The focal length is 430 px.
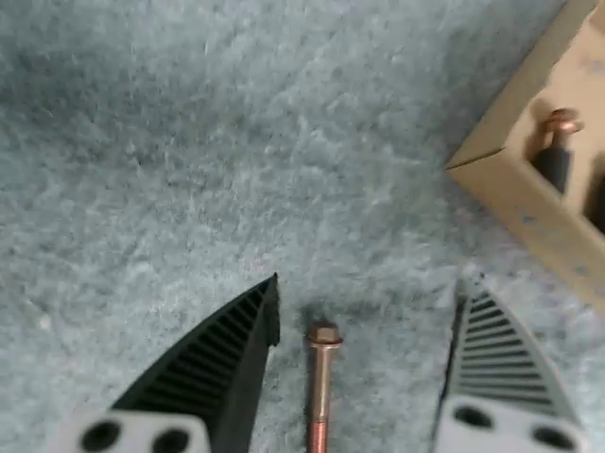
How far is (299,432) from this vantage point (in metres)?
0.212

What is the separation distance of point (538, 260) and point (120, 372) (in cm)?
23.0

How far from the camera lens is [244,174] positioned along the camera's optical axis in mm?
213

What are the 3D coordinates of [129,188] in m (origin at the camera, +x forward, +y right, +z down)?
(0.200, -0.081, -0.017)

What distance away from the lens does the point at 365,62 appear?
9.24 inches

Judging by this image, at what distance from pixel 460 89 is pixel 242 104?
12.7 cm

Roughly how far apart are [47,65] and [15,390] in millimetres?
145

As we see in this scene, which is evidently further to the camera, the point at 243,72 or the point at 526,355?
the point at 243,72

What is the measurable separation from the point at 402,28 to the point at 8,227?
0.733 feet

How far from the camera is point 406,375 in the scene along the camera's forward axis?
0.227 m

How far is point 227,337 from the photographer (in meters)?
0.106

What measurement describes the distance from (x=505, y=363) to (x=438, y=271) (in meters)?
0.149

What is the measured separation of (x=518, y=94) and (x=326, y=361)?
17.1cm

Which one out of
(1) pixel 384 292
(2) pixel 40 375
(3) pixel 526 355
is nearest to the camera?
(3) pixel 526 355

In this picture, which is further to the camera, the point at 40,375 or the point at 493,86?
the point at 493,86

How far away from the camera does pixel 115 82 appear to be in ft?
0.666

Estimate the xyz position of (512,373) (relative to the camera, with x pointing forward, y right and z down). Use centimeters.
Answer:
(8.6, 4.2, 3.0)

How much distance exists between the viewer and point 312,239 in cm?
21.9

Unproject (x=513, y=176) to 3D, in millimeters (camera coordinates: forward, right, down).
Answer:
(203, 100, -23)

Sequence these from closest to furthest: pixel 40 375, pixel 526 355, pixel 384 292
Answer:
pixel 526 355 < pixel 40 375 < pixel 384 292

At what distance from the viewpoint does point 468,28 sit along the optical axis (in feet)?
0.829

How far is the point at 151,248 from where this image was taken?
0.659 ft

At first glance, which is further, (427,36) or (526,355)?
(427,36)
